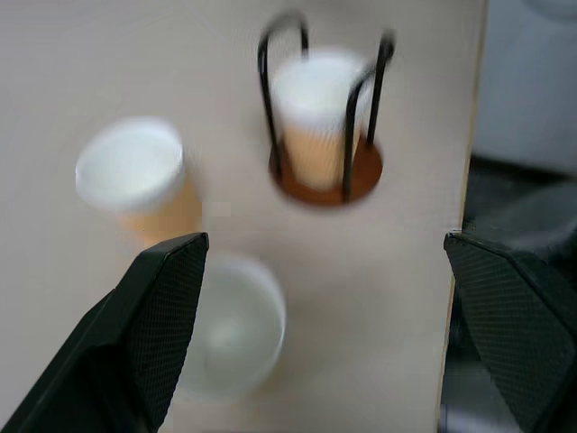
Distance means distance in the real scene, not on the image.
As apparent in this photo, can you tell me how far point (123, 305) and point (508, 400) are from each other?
0.08 meters

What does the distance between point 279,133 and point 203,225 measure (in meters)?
0.12

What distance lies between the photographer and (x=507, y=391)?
76 mm

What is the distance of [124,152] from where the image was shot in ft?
0.86

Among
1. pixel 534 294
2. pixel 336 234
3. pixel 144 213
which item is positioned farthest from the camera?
pixel 336 234

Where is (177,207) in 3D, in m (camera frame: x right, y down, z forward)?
(-0.079, -0.008, 0.254)

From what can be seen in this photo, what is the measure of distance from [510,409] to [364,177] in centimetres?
25.7

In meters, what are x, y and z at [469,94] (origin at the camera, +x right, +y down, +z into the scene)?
(0.191, -0.131, 0.372)

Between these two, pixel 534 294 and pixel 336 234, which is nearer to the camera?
pixel 534 294

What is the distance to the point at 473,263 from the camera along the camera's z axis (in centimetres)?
9.0

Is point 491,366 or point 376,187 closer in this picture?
point 491,366

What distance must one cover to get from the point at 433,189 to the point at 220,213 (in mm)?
190

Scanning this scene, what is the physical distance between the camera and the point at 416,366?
0.801ft

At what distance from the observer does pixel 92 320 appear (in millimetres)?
63

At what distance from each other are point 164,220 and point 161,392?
199 millimetres

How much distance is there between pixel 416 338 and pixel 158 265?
0.23 meters

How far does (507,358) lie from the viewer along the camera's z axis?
7.6cm

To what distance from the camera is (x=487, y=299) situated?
8.3 cm

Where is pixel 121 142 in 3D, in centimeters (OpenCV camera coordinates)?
(-12.2, -5.5, 25.8)

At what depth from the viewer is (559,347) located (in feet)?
0.20

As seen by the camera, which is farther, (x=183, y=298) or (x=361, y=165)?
(x=361, y=165)

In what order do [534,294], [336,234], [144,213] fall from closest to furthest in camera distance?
[534,294], [144,213], [336,234]

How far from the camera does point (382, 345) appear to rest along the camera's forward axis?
25.1 centimetres
